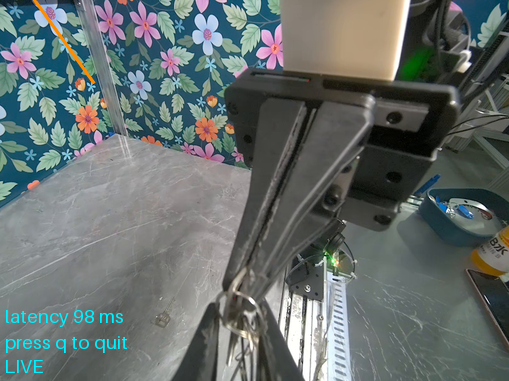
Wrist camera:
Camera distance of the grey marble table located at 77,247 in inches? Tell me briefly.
17.5 inches from the camera.

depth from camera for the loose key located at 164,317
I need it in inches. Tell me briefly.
About 15.0 inches from the camera.

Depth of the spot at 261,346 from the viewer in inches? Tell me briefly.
Roughly 2.8 inches.

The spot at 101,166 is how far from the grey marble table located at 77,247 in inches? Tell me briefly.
Around 11.2 inches.

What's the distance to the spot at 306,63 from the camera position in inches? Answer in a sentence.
That's 4.2 inches.

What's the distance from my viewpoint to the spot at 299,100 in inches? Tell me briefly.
Depth: 3.8 inches.

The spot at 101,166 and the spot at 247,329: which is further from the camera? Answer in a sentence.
The spot at 101,166 sits farther back.

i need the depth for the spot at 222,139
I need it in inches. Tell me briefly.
Depth: 30.0 inches.

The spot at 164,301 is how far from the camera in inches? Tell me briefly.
15.7 inches, roughly.

